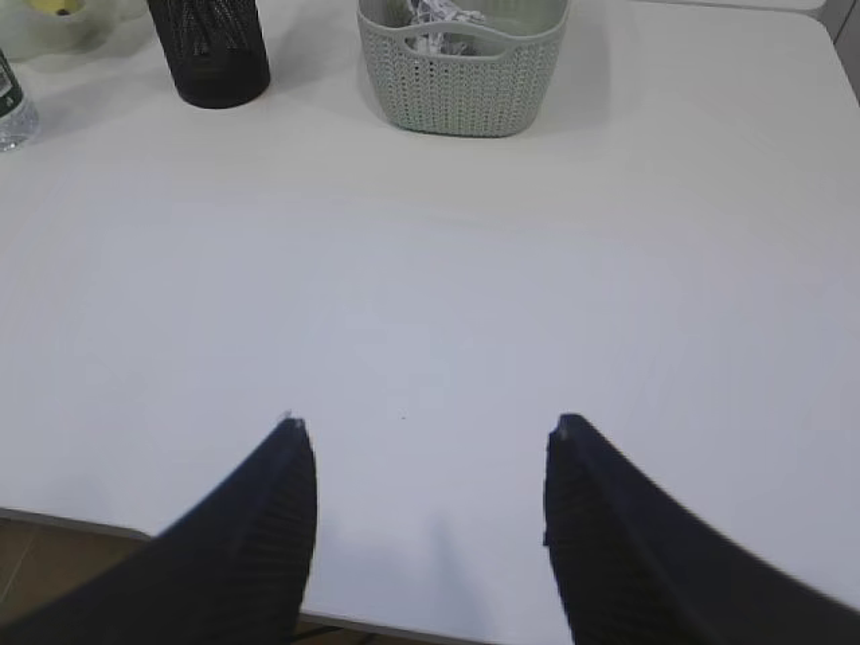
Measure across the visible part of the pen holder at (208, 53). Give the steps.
Physical span: about 7.4 cm
Edge pixels: (167, 58), (262, 38)
Span in pixels = sqrt((262 - 167)^2 + (58 - 38)^2) = 97 px
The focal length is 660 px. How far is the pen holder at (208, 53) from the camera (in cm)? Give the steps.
Depth = focal length * physical span / span in pixels = 660 * 7.4 / 97 = 50.4 cm
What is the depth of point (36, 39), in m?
0.58
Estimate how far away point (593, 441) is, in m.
0.10
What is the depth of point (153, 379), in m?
0.38
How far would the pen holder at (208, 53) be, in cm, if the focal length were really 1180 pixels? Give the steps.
Depth = focal length * physical span / span in pixels = 1180 * 7.4 / 97 = 90.0 cm
